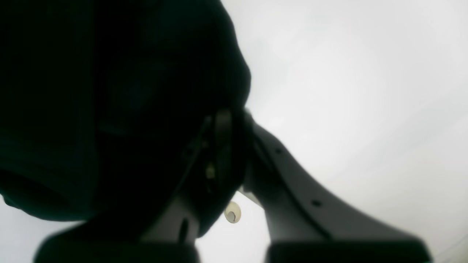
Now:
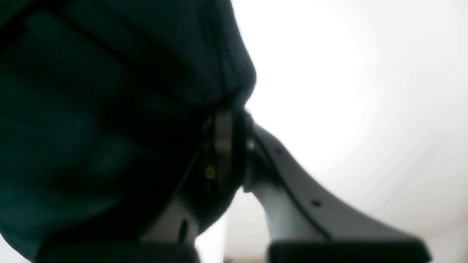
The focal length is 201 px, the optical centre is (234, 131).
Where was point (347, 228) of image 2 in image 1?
on the gripper
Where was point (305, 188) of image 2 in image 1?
on the gripper
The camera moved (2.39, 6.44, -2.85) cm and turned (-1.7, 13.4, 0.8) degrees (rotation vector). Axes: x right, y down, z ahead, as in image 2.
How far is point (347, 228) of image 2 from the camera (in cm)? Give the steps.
In image 1: it moves with the camera, so can't triangulate
Depth by eye ~ 4.9 cm
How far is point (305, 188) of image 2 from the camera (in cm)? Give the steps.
In image 1: it moves with the camera, so can't triangulate
Depth by eye ~ 6.3 cm
